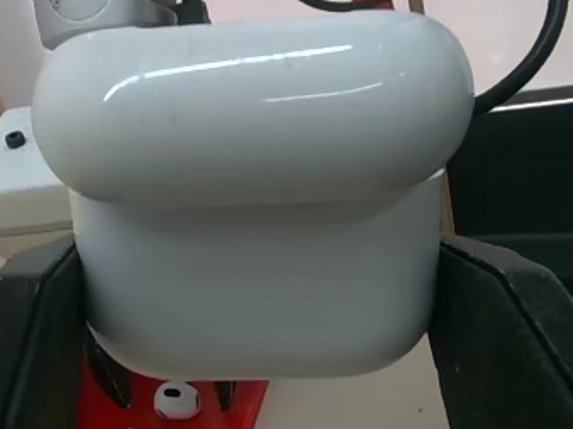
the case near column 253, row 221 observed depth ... 0.086 meters
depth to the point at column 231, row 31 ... 0.078 meters
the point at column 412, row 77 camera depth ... 0.075 meters
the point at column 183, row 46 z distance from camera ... 0.077 meters
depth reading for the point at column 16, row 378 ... 0.062 meters
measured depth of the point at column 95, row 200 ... 0.084 meters
